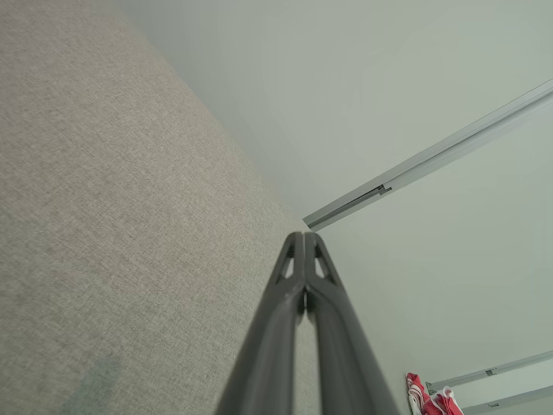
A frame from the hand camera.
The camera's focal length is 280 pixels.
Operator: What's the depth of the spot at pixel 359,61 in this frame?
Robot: Close to 0.570 m.
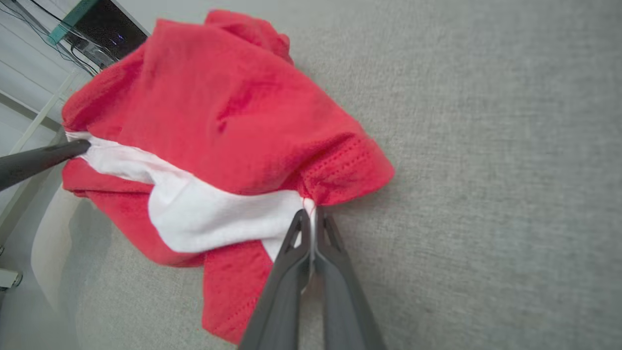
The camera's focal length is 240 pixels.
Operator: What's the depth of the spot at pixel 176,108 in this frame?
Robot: Close to 0.142 m.
